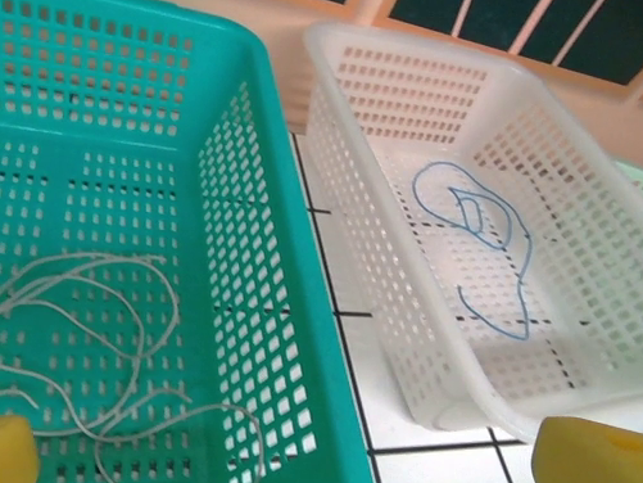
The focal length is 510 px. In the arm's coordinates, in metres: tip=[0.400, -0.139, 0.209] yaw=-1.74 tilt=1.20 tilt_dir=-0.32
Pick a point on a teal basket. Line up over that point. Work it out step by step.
Teal basket: at (256, 332)
Going straight down, the gripper lands: below the picture
Offset right in the picture ≈ 0.034 m
Offset up in the picture ≈ 0.109 m
Picture right, in the arm's axes = (cos(yaw), sin(yaw)) = (cos(-1.74), sin(-1.74)) = (-0.168, -0.986)
Picture up, in the arm's axes = (-sin(yaw), cos(yaw)) = (0.986, -0.168)
Move = offset right * picture right + offset up * picture up = 0.034 * (-0.168, -0.986) + 0.109 * (0.986, -0.168) = (0.102, -0.052) m
New position = tip + move = (0.400, -0.139) + (0.102, -0.052) = (0.502, -0.191) m
Length of the move = sqrt(0.102^2 + (-0.052)^2) = 0.114 m
Lined up before the move (within 0.02 m)? 0.114 >= 0.02, so no
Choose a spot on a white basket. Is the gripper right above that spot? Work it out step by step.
White basket: at (376, 240)
Going straight down, the gripper lands: below the picture
Offset right in the picture ≈ 0.113 m
Offset up in the picture ≈ 0.193 m
Picture right, in the arm's axes = (cos(yaw), sin(yaw)) = (cos(-1.74), sin(-1.74)) = (-0.168, -0.986)
Picture up, in the arm's axes = (-sin(yaw), cos(yaw)) = (0.986, -0.168)
Move = offset right * picture right + offset up * picture up = 0.113 * (-0.168, -0.986) + 0.193 * (0.986, -0.168) = (0.171, -0.144) m
New position = tip + move = (0.400, -0.139) + (0.171, -0.144) = (0.571, -0.283) m
Length of the move = sqrt(0.171^2 + (-0.144)^2) = 0.224 m
Lined up (within 0.02 m)? 0.224 >= 0.02, so no
